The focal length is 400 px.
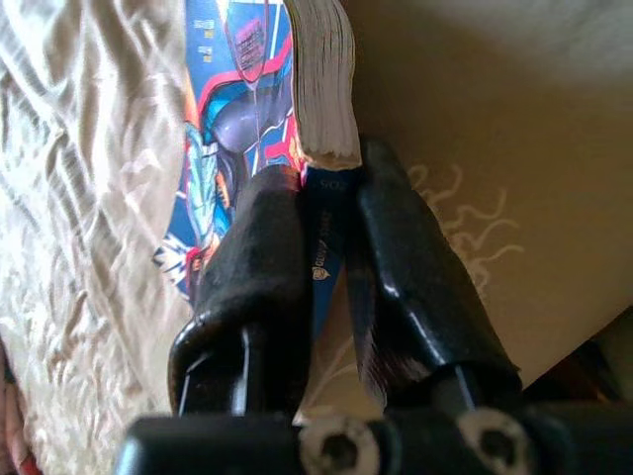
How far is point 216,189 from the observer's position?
180 millimetres

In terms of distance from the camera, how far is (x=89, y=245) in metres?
0.378

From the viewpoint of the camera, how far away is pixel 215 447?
0.052 metres

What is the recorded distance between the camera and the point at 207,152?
0.593 ft

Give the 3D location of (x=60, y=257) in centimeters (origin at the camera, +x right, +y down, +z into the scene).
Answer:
(-29.6, 2.7, 46.7)

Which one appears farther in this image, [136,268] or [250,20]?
[136,268]

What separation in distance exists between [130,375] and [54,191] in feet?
0.694

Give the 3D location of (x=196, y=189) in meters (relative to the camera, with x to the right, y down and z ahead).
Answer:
(-0.061, -0.024, 0.209)

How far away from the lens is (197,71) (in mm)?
172

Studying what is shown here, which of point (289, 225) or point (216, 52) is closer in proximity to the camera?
point (289, 225)

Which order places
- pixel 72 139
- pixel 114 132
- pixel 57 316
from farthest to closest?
pixel 57 316 > pixel 72 139 > pixel 114 132

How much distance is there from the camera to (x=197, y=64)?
171 millimetres

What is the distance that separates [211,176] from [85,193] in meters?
0.241

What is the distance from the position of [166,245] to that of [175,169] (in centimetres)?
5.7

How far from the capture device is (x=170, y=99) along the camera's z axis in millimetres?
246

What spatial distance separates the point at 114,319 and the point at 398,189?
37.8 centimetres

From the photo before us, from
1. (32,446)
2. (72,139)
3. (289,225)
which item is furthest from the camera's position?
(32,446)

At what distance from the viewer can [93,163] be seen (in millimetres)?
335

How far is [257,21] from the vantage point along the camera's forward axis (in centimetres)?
12.3

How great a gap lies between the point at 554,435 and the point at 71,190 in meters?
0.434

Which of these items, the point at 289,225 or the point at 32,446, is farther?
the point at 32,446

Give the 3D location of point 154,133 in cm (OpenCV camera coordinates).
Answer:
(-10.5, -6.8, 26.5)

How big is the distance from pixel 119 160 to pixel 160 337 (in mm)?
141
